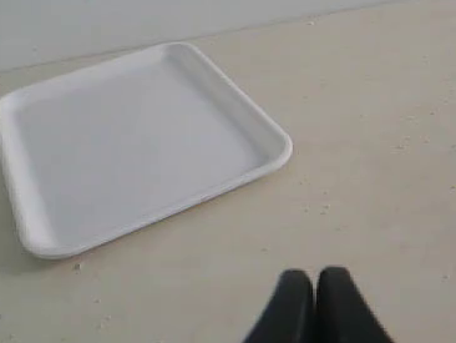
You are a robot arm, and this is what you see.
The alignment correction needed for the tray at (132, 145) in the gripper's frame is 14.7cm left and 10.2cm down.
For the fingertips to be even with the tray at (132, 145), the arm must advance 37.2cm.
